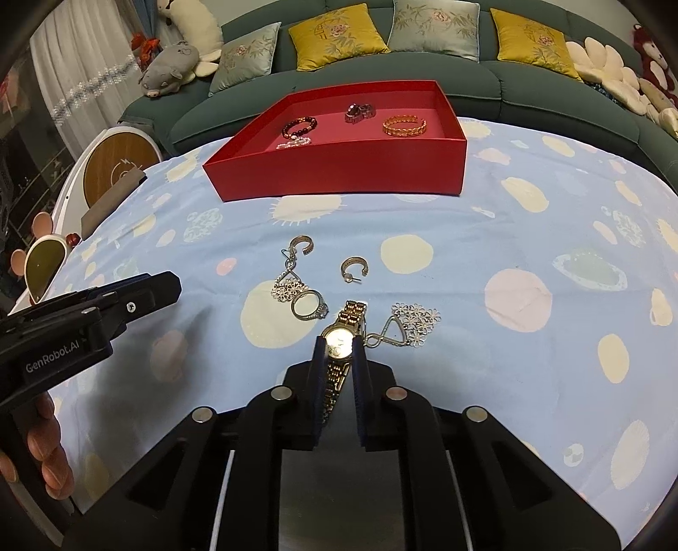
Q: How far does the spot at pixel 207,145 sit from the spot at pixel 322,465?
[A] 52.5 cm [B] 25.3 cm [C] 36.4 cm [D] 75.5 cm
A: A
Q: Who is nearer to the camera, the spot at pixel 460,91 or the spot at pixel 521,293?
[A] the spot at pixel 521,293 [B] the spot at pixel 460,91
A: A
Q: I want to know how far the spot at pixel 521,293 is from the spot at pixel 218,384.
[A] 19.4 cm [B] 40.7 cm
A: A
